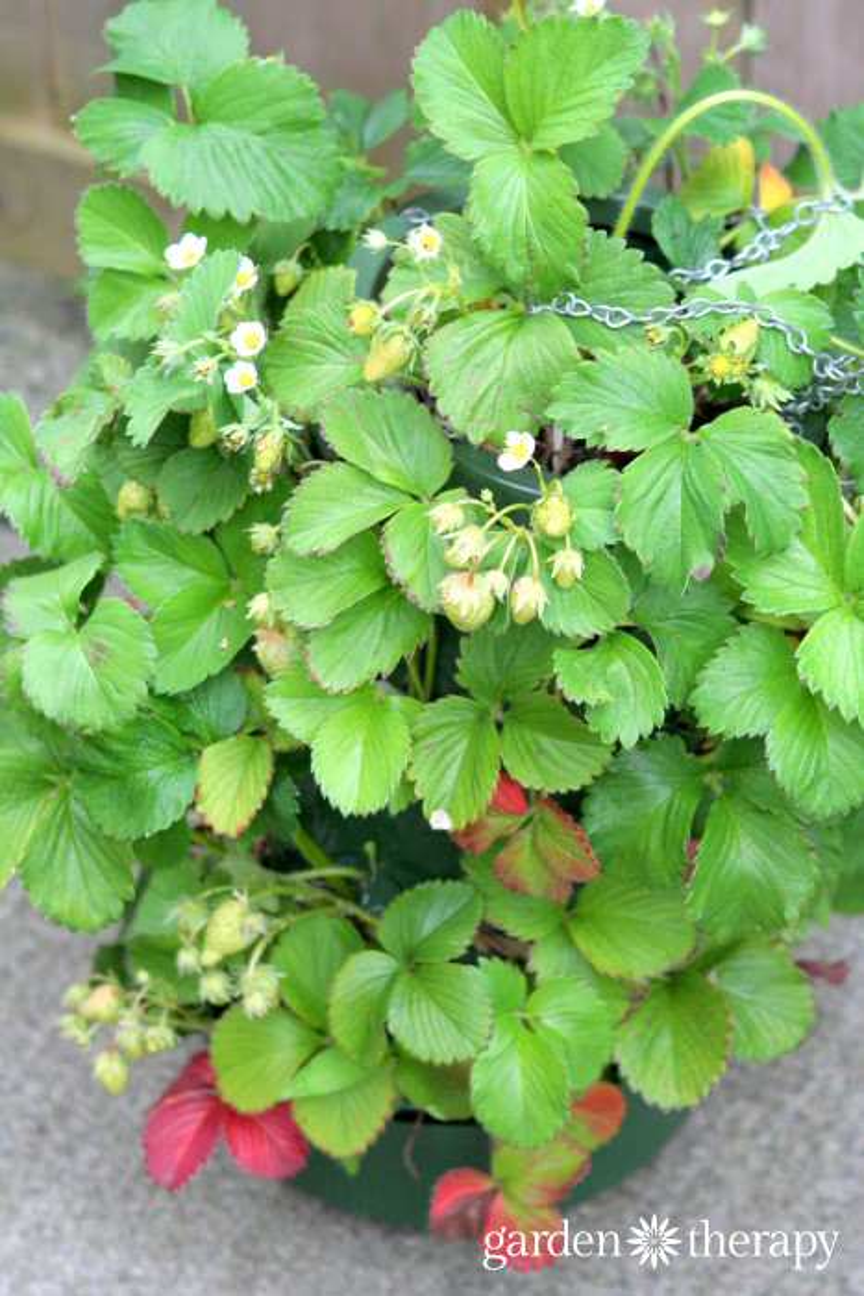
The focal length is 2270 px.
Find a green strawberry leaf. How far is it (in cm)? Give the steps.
Location: (644, 811)
Edges: (628, 880), (665, 734)
Apparent span = √((665 - 628)² + (880 - 734)²) = 151 px
Physical span ≈ 7.8 cm
Depth = focal length × physical span / apparent span = 2270 × 7.8 / 151 = 117.3 cm
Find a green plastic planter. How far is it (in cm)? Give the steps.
Location: (463, 1146)
Edges: (296, 1183), (674, 1132)
Apparent span = √((674 - 296)² + (1183 - 1132)²) = 381 px
Physical span ≈ 23.1 cm
Depth = focal length × physical span / apparent span = 2270 × 23.1 / 381 = 137.6 cm
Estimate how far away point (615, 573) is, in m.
1.090
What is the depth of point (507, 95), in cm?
112.2
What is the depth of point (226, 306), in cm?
115.8
